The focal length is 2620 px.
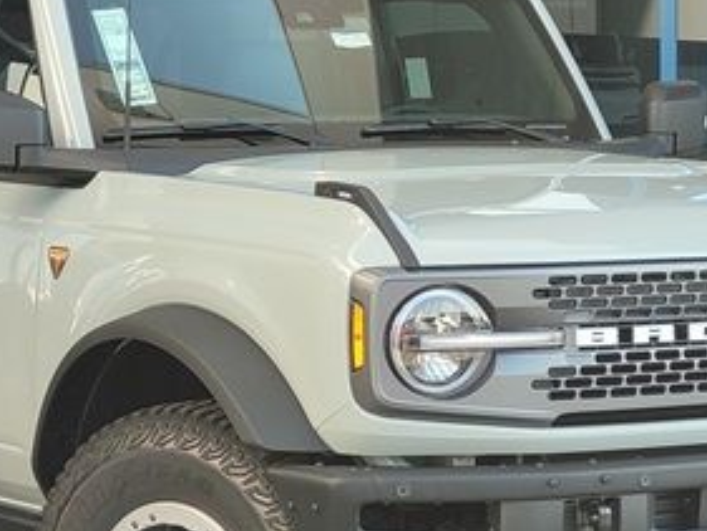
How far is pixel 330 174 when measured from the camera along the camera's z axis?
19.1 feet

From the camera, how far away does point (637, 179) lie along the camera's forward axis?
5953 millimetres

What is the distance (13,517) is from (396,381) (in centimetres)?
147

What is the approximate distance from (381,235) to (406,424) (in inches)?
14.8

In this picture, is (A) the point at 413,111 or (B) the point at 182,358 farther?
(A) the point at 413,111

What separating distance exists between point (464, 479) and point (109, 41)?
1.75 meters

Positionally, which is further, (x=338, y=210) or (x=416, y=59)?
(x=416, y=59)

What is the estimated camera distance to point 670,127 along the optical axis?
6847 mm

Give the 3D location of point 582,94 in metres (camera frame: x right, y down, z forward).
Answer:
(0.60, -0.45, 6.94)

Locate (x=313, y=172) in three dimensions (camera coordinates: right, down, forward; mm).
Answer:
(-90, -208, 5861)

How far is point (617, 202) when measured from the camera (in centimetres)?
560

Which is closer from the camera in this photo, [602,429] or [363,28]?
[602,429]

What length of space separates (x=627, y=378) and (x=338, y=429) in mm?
610

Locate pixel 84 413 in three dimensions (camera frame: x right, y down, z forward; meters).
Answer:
(-0.62, 0.34, 6.02)

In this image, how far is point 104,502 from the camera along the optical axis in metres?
5.57

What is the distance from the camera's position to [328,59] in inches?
258

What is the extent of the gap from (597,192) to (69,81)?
134 cm

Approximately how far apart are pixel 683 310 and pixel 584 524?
0.49m

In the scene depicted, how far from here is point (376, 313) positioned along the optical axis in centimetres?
510

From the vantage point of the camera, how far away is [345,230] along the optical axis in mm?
5204

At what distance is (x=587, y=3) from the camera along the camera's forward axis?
43.8 ft
